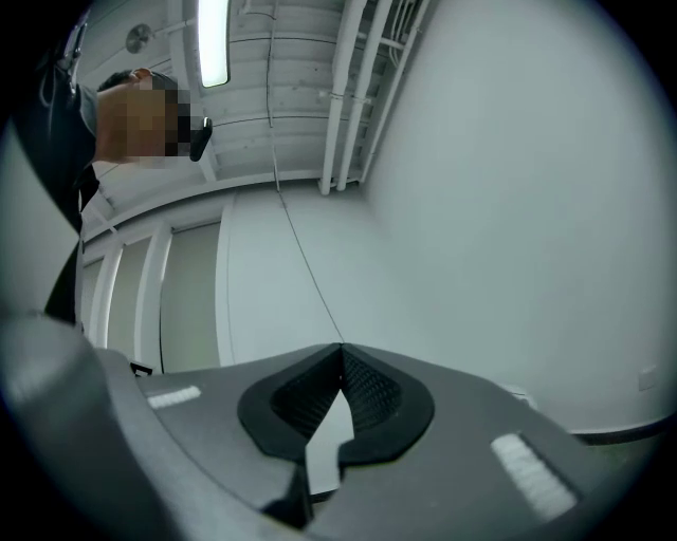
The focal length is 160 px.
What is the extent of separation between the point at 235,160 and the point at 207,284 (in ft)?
4.020

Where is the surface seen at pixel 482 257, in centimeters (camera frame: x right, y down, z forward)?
(71.3, -5.6, 67.1)

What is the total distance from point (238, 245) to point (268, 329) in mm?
710

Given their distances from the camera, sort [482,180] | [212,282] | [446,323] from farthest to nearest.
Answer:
[212,282], [446,323], [482,180]

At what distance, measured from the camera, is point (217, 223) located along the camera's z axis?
55.37 inches

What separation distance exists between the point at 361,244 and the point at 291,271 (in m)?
0.630

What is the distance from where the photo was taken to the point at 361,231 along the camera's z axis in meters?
1.451

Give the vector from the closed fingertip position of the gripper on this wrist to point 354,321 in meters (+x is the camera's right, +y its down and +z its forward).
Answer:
(0.081, 0.313, 0.952)

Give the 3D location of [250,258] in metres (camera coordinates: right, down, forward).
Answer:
(-0.716, -0.075, 1.117)

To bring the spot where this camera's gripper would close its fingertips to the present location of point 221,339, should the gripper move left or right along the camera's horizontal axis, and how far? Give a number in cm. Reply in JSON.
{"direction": "left", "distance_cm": 76.8}

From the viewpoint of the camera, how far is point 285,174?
55.21 inches

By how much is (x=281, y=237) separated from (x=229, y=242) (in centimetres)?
44.6

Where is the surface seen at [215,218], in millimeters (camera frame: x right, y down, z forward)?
(-1364, -531, 1387)

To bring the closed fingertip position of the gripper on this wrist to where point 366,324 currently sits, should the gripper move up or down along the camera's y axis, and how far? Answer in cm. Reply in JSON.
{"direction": "down", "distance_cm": 34.0}

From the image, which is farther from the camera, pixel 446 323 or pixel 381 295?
pixel 381 295

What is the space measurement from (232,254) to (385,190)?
1405 millimetres

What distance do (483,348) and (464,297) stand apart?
31.9 centimetres

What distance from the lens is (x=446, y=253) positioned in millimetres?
889

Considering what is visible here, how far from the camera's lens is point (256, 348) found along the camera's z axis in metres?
0.858

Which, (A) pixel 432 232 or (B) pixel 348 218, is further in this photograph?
(B) pixel 348 218

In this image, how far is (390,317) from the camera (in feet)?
3.695

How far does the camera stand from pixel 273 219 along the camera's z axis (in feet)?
4.361

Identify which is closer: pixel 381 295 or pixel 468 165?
pixel 468 165

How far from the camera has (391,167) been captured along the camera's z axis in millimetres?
1195

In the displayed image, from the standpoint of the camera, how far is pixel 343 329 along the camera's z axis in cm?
101.9

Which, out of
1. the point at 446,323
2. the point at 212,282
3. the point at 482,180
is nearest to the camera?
the point at 482,180

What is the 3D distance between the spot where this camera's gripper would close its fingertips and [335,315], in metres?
0.984
